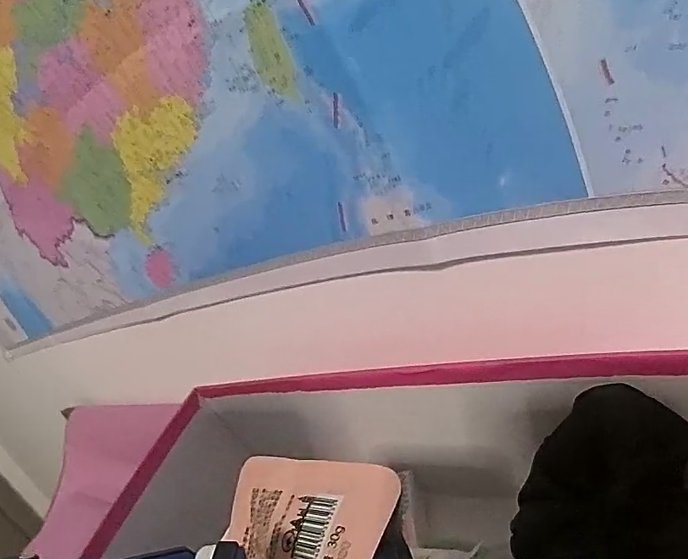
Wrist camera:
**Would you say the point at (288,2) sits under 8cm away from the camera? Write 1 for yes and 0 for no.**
0

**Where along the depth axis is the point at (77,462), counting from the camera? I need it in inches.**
The depth is 20.0in.

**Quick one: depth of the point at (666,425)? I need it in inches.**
It's roughly 6.2in from the lens.

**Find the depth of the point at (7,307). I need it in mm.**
553mm.

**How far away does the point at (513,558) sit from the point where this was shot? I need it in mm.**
It's roughly 205mm from the lens.

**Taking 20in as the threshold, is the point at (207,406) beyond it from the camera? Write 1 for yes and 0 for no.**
0

